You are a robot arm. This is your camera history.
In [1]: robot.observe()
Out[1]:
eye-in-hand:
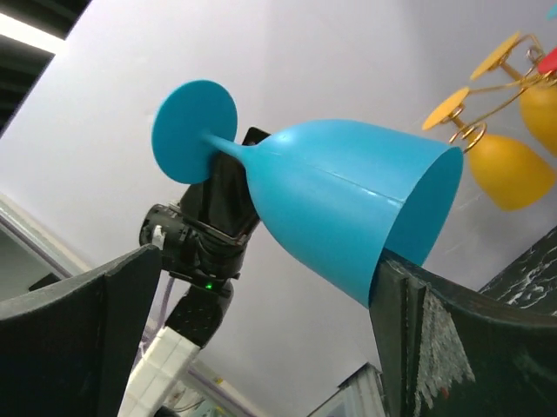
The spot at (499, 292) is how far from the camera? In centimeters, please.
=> about 62 centimetres
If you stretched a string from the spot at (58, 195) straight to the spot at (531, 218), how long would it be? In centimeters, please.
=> about 98 centimetres
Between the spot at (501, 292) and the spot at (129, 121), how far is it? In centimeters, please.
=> about 79 centimetres
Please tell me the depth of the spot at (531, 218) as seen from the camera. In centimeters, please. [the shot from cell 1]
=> about 66 centimetres
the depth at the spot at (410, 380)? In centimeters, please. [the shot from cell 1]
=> about 10 centimetres
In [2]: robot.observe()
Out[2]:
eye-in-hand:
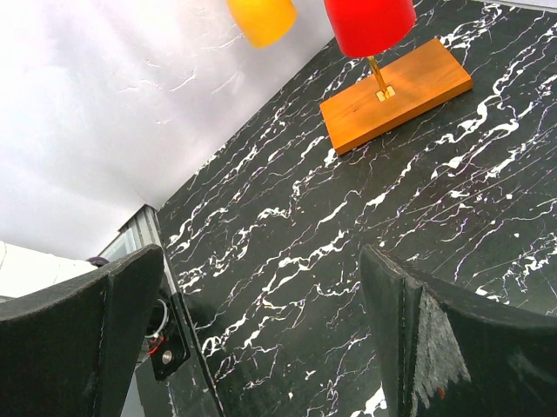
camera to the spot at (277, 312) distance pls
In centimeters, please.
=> about 48 centimetres
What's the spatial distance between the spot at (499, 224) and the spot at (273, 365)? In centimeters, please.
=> about 32 centimetres
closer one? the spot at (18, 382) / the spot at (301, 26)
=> the spot at (18, 382)
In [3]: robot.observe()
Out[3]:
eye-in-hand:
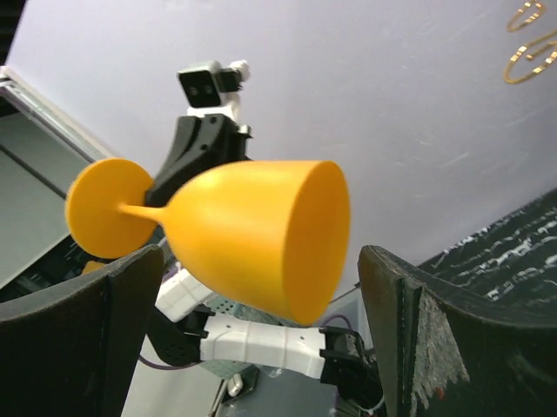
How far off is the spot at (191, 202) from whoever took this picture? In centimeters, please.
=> about 18 centimetres
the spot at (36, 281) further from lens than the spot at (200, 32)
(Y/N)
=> Y
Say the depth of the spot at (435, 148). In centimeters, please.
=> about 65 centimetres
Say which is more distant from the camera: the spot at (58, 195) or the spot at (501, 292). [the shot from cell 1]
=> the spot at (58, 195)
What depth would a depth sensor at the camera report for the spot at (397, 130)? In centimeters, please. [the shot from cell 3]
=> about 65 centimetres
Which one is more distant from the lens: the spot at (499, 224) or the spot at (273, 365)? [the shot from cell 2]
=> the spot at (273, 365)
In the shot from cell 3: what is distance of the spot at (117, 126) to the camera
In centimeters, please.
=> about 77 centimetres
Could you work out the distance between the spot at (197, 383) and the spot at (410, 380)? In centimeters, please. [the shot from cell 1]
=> about 76 centimetres
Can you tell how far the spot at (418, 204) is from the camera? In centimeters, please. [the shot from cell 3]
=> about 71 centimetres
